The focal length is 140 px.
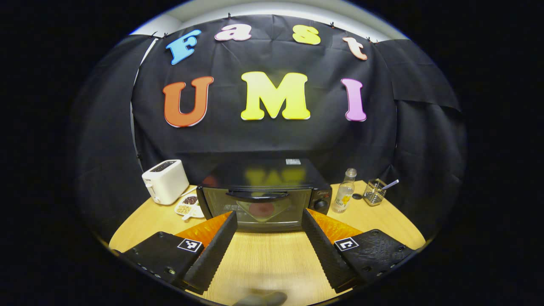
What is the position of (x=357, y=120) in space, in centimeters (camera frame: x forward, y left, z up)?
(64.8, -50.0, 23.1)

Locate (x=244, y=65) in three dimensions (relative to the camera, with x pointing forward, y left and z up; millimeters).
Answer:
(561, 140, 549)

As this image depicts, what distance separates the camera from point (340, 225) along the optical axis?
0.325ft

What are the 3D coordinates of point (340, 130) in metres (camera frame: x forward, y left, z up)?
(0.662, -0.380, 0.160)

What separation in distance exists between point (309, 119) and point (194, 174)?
700 mm

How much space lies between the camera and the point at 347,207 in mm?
435

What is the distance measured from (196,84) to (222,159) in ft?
1.618

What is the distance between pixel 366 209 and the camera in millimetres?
396

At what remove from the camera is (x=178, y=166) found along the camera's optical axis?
533mm

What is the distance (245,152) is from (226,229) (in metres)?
0.558

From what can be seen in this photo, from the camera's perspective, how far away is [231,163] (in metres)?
0.457

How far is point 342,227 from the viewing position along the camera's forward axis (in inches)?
3.71

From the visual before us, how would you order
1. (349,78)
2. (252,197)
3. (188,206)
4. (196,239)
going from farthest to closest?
1. (349,78)
2. (188,206)
3. (252,197)
4. (196,239)

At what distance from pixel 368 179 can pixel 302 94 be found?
0.761 metres

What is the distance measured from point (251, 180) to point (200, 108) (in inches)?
21.11

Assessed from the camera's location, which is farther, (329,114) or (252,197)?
(329,114)

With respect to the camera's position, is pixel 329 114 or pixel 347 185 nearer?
pixel 347 185

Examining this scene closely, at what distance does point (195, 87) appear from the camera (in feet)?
1.841

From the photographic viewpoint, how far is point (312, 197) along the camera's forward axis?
0.289m

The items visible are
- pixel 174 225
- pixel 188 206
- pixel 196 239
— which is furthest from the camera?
pixel 188 206

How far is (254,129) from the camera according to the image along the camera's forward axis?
0.642m

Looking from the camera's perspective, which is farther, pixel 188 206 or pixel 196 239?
pixel 188 206

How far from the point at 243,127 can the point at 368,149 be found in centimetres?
75.9
